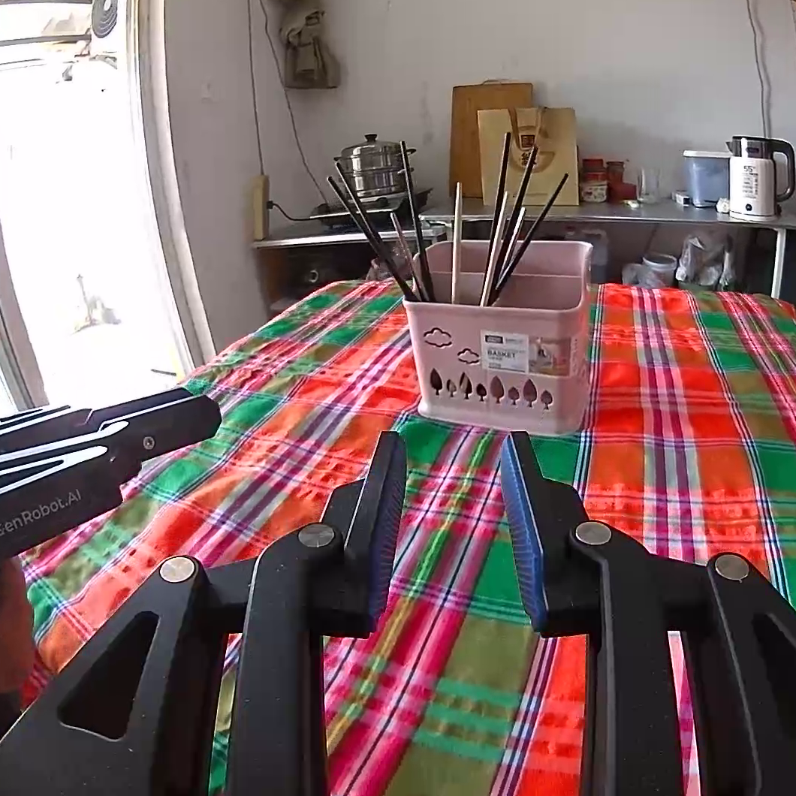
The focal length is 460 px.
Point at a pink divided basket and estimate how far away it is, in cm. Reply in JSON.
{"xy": [505, 366], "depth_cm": 36.7}
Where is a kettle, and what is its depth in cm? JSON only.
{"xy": [755, 197], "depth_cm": 104.3}
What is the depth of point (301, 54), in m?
1.597
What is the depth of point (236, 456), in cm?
37.7
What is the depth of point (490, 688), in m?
0.178
